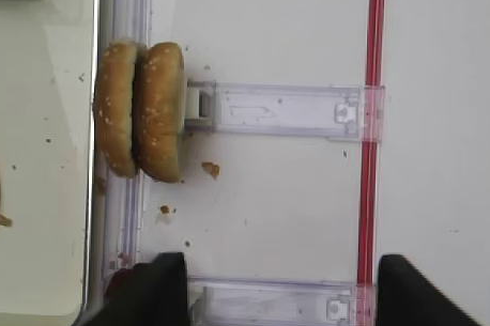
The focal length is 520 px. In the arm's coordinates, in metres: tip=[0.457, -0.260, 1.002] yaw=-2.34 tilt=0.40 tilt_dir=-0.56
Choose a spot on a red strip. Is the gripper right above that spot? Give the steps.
Red strip: pixel (364, 268)
Spot straight below the gripper: (310, 202)
Error right in the picture ≈ 0.037 m
Error up in the picture ≈ -0.046 m
Picture right, in the arm's axes = (cos(yaw), sin(yaw)) = (cos(-2.34), sin(-2.34)) = (-0.696, -0.718)
Picture up, in the arm's axes = (-sin(yaw), cos(yaw)) = (0.718, -0.696)
Move = error right · picture right + error up · picture up = 0.037 · (-0.696, -0.718) + (-0.046) · (0.718, -0.696) = (-0.059, 0.005) m
Goal = tip + move = (0.457, -0.260) + (-0.059, 0.005) = (0.398, -0.255) m
Length of the move = √((-0.059)² + 0.005²) = 0.059 m
Lined up (within 0.02 m)? 0.059 ≥ 0.02, so no
